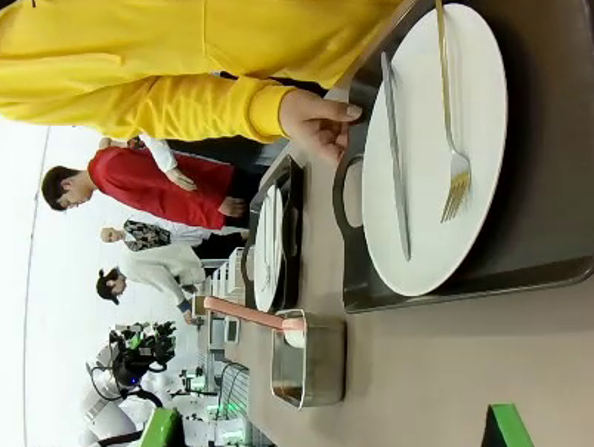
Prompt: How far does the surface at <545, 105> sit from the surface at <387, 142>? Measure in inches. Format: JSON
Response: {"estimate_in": 9.2}

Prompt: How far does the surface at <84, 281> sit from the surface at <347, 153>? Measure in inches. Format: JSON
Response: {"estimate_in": 188.9}

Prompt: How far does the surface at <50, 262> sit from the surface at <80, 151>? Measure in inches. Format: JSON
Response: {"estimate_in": 45.8}

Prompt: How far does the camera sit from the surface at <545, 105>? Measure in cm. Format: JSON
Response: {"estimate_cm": 33.0}

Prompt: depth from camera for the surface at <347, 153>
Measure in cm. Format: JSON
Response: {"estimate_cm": 66.3}

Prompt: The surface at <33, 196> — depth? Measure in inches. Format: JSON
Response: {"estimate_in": 194.3}

